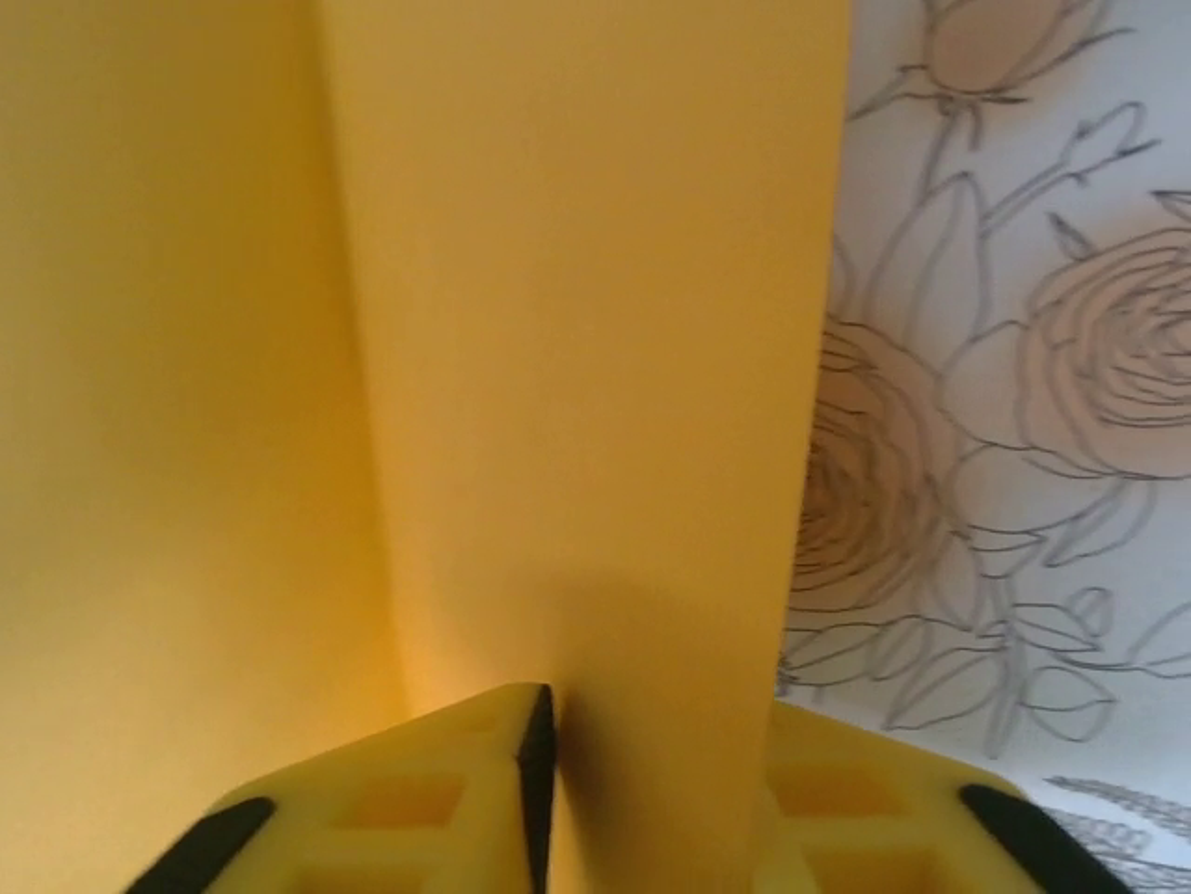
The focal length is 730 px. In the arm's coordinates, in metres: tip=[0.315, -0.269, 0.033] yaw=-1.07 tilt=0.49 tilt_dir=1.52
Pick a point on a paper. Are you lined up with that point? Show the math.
Paper: at (990, 595)
Going straight down, the gripper lands at: (615, 713)
Offset right in the image ≈ 0.043 m
Offset up in the image ≈ 0.016 m
Image right, in the arm's axes = (cos(yaw), sin(yaw)) = (cos(-1.07), sin(-1.07)) = (0.480, -0.877)
Image up, in the arm's axes = (-sin(yaw), cos(yaw)) = (0.877, 0.480)
Move = offset right × image right + offset up × image up = 0.043 × (0.480, -0.877) + 0.016 × (0.877, 0.480) = (0.035, -0.030) m
Target = tip + move = (0.315, -0.269) + (0.035, -0.030) = (0.350, -0.299) m
Distance to move = √(0.035² + (-0.030)²) = 0.046 m
Lined up (within 0.02 m)? 0.046 ≥ 0.02, so no
